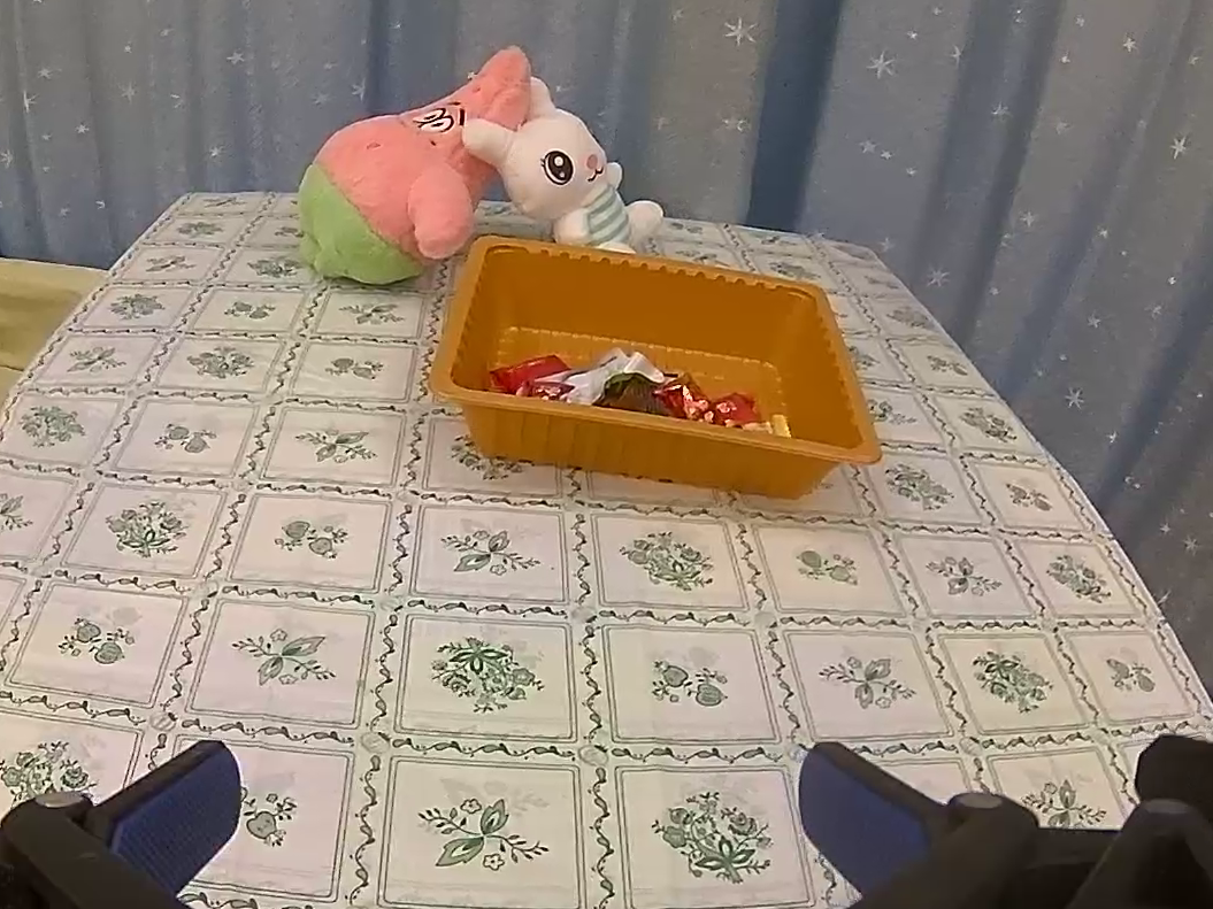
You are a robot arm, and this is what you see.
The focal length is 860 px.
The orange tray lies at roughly 24.6 inches from the camera.
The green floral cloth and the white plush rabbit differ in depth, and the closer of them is the green floral cloth.
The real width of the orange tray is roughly 10.6 inches.
